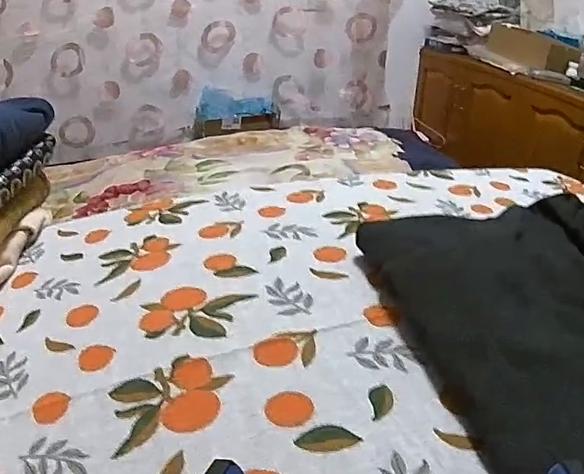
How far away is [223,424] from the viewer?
0.655 ft

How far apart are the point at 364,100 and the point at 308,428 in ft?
7.384

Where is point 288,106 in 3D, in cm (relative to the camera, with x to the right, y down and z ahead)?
(-3.5, -60.7, 221.8)

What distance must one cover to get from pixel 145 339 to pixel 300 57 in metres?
2.078

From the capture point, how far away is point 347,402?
208 millimetres

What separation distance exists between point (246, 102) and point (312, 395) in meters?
2.001

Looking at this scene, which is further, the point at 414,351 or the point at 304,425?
the point at 414,351

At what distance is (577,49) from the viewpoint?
1673mm

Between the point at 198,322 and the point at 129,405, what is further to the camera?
the point at 198,322

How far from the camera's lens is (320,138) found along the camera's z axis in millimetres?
1485

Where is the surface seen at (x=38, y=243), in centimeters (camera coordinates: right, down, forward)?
(-20.6, -0.6, 35.8)

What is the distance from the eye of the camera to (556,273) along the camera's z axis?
267 millimetres

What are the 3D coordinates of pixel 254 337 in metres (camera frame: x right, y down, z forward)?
(-0.020, 0.051, 0.250)

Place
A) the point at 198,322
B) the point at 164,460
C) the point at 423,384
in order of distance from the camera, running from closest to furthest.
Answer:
the point at 164,460
the point at 423,384
the point at 198,322

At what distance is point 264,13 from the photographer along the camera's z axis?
2010 millimetres

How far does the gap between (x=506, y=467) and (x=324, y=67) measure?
219.7 centimetres

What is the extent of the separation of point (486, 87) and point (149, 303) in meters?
1.927

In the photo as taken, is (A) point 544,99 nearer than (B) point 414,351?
No

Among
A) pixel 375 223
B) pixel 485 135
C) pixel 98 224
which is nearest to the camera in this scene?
pixel 375 223

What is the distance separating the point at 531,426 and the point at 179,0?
212.0 centimetres

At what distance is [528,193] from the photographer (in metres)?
0.431

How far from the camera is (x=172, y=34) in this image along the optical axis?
1939 millimetres

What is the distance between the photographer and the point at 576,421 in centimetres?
17.8
